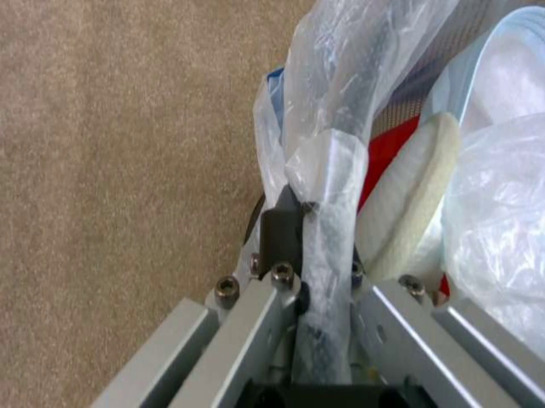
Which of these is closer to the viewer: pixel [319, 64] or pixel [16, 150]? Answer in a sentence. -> It looks like pixel [319, 64] is nearer.
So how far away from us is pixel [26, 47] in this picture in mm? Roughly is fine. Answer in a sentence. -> The depth is 368 millimetres.
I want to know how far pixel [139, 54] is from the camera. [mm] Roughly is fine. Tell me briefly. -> 406 millimetres, roughly.
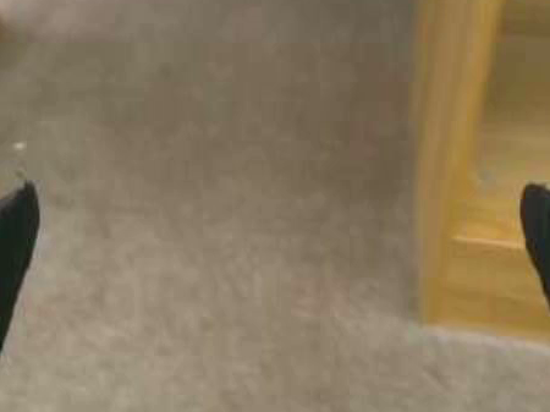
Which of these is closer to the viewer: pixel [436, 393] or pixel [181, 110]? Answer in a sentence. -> It looks like pixel [436, 393] is nearer.
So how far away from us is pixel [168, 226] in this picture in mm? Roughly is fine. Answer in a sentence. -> The depth is 675 millimetres.
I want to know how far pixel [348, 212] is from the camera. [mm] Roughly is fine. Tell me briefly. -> 686 millimetres, roughly.
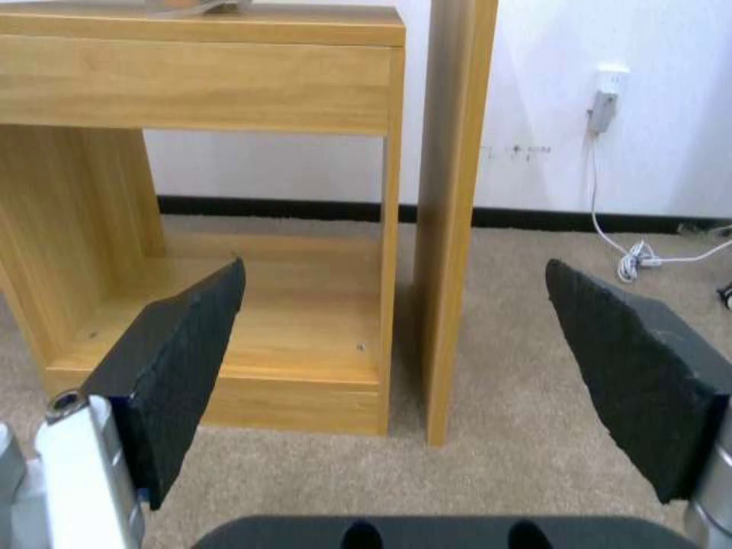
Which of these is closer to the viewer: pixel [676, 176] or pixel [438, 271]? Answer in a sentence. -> It looks like pixel [438, 271] is nearer.
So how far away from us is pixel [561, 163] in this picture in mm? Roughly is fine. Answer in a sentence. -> The depth is 1100 millimetres.
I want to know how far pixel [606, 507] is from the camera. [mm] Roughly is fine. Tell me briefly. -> 564 millimetres, roughly.
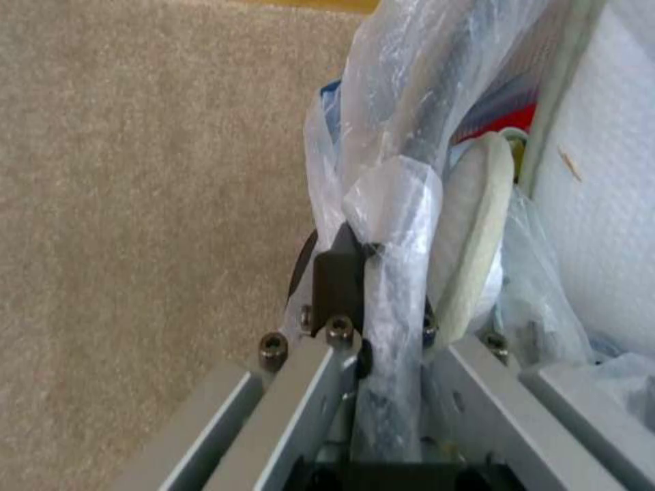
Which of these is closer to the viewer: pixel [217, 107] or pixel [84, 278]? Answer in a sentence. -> It looks like pixel [84, 278] is nearer.
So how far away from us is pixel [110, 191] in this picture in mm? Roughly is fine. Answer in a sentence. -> The depth is 375 millimetres.
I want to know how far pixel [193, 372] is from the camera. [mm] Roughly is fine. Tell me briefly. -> 369 millimetres, roughly.
